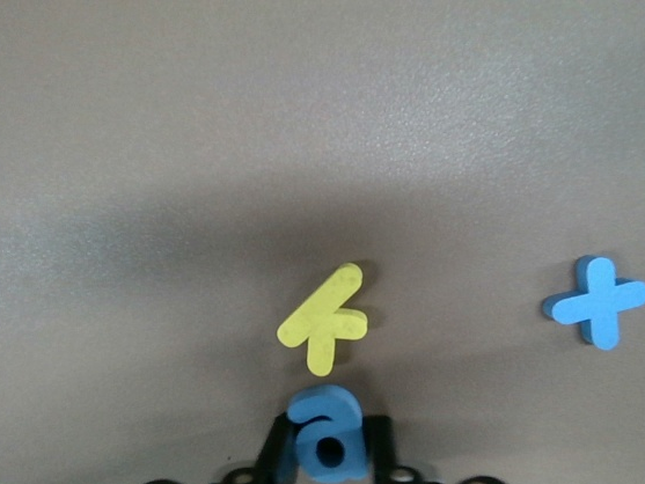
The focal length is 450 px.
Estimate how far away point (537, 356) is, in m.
0.148
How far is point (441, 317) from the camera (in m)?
0.146
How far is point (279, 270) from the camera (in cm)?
14.4
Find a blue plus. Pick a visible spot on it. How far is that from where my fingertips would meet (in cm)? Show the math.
Where the fingertips would meet: at (330, 442), depth ≈ 16.4 cm
Blue plus: at (603, 294), depth ≈ 13.7 cm
Forward = object depth - fingertip depth = 13.7 - 16.4 = -2.7 cm
Right of the fingertips ≈ 8.6 cm
Down from the fingertips ≈ -5.5 cm
Straight-line distance = √(forward² + right² + down²) = √((-2.7)² + 8.6² + (-5.5)²) = 10.6 cm
